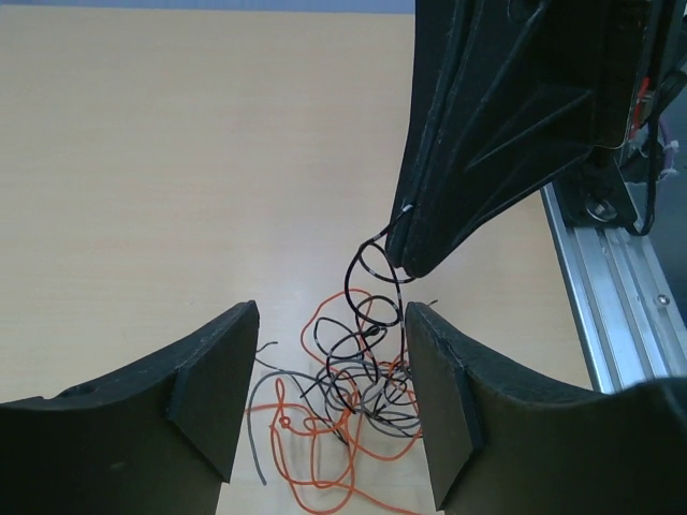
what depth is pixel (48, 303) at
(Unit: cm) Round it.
36 cm from the camera.

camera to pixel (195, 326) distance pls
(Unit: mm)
Around 357 mm.

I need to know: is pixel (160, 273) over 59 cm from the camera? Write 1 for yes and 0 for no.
0

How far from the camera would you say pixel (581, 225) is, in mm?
Roughly 409 mm.

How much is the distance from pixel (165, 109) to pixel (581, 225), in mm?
Around 472 mm, point to point.

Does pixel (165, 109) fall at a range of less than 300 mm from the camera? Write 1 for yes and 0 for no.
0

